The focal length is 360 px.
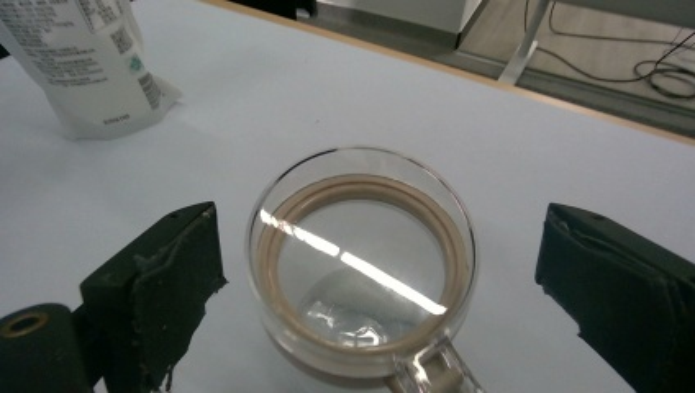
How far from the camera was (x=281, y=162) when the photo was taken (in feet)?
0.93

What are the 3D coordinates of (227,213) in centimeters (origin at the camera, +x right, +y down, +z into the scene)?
(-8.5, 1.2, 25.3)

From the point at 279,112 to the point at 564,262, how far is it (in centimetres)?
28.3

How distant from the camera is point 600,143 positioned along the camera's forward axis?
29.5 centimetres

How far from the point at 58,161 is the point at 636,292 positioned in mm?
364

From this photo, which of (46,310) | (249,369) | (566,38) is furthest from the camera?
(566,38)

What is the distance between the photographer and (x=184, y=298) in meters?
0.08

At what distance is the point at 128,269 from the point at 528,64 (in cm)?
184.9

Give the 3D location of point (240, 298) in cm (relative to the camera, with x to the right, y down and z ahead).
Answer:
(-6.4, 6.2, 21.4)

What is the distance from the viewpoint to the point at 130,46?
10.46 inches

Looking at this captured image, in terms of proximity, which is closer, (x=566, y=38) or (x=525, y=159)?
(x=525, y=159)

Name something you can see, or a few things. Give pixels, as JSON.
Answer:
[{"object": "mug", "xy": [361, 271]}]

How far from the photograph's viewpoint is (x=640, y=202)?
0.845 feet

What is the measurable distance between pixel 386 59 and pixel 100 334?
36.7 centimetres

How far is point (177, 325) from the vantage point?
0.07m

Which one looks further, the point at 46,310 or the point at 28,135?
the point at 28,135

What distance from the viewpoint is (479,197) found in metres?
0.26

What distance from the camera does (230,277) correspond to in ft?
0.73
